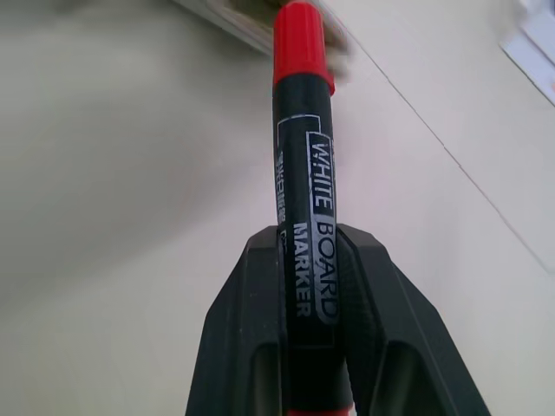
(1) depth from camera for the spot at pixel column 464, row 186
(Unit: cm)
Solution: 29.5cm
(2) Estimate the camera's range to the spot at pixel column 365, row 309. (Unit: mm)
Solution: 62mm
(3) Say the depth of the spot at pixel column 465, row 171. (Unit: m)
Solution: 0.304m
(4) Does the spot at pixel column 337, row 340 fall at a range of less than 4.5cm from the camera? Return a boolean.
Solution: false
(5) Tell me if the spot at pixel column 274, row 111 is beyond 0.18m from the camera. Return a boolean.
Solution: false
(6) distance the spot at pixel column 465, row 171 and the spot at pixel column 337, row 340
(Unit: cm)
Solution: 28.6cm
